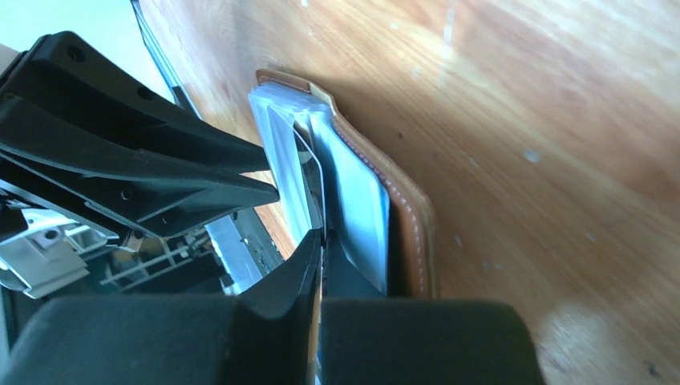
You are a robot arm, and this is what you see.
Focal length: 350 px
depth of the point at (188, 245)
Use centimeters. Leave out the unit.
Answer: 480.6
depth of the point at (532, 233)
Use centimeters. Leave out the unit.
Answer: 8.7
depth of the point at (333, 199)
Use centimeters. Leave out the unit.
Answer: 13.1
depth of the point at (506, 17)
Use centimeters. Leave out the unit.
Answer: 7.3
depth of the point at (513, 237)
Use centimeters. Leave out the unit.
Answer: 9.2
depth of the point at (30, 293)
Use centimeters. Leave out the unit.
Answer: 63.6
